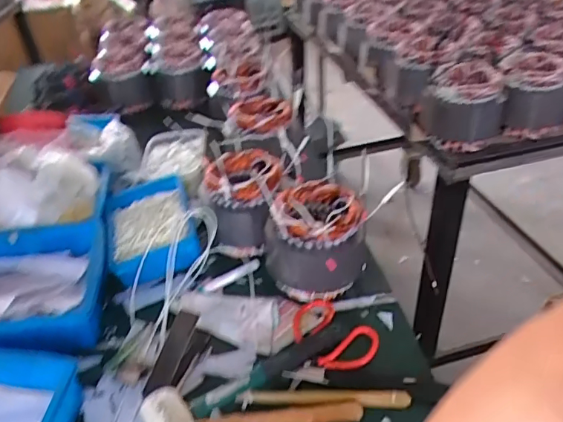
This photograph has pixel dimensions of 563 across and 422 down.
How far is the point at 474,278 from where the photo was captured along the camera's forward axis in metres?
1.736

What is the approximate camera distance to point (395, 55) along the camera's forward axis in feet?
3.532

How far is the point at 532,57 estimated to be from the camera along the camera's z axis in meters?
1.024

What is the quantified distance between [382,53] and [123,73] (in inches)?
22.96

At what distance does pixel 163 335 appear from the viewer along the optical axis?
685 mm

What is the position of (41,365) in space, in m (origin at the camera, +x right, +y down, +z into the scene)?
(-0.306, 0.197, 0.629)

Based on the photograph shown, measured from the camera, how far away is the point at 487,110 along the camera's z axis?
2.980ft

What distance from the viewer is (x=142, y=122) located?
1189 mm

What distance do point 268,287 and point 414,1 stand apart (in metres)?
1.157

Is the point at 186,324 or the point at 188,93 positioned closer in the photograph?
the point at 186,324

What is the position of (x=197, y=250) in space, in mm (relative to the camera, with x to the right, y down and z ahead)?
(-130, 61, 767)

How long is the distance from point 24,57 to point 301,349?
63.12 inches

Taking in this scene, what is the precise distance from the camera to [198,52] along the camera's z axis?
1.182 metres

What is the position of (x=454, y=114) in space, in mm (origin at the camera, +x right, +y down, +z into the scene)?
(316, -177, 903)

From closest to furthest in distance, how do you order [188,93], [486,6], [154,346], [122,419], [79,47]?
[122,419]
[154,346]
[188,93]
[486,6]
[79,47]

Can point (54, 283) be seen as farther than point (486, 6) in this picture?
No

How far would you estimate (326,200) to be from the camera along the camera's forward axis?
755mm

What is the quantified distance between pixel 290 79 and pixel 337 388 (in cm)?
75.2

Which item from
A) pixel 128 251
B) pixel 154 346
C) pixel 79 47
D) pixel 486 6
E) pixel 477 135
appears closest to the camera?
pixel 154 346

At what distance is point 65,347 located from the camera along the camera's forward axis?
2.111 feet

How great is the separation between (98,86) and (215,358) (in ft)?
2.645

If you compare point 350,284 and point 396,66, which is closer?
point 350,284

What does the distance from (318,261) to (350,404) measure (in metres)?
0.188
